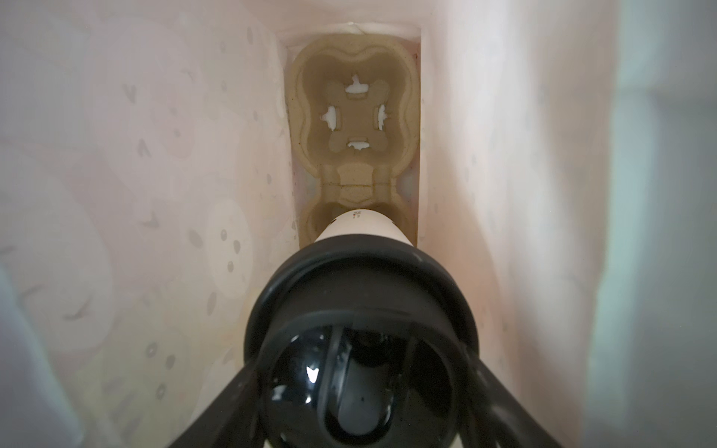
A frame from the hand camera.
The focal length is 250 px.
The black lid @ column 360, row 295 and point column 431, row 413 sit about 1.6 inches from each other.
The depth of the black lid @ column 360, row 295 is 2.8 inches.
Point column 426, row 271 appears at a camera distance of 3.3 inches.
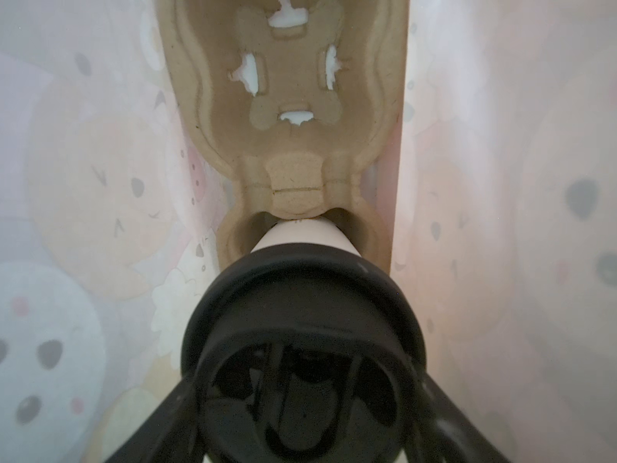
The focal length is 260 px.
Point column 288, row 356 and the black lid @ column 304, row 313 sit about 0.5 inches from each other.
The depth of the black lid @ column 304, row 313 is 2.8 inches.
Point column 355, row 327 appears at a camera distance of 2.8 inches.
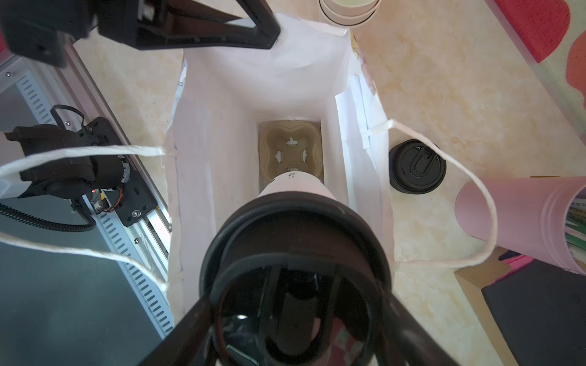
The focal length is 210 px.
The carrier @ column 290, row 148 and point column 257, row 38 sit about 9.3 inches from each other.
The depth of the carrier @ column 290, row 148 is 14.3 inches.
Point column 358, row 75 appears at a camera distance of 5.1 inches.
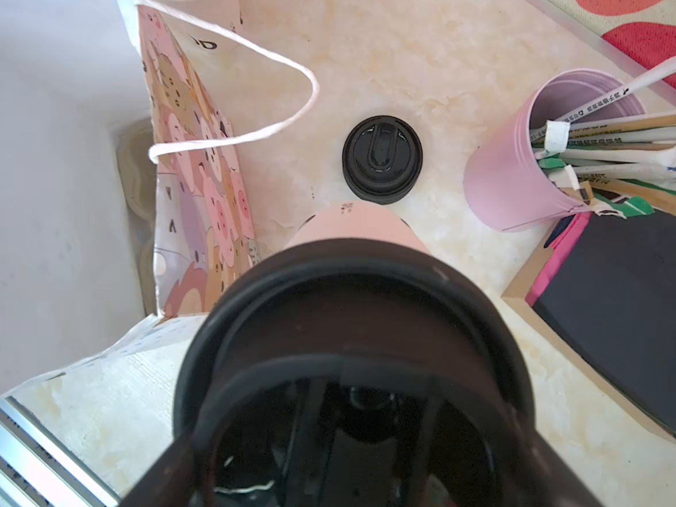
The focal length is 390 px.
The lid @ column 353, row 307 and point column 518, row 425 sit about 1.6 inches from each other.
The depth of the lid @ column 353, row 307 is 3.2 inches.
Point column 663, row 493 appears at a camera distance of 16.5 inches.
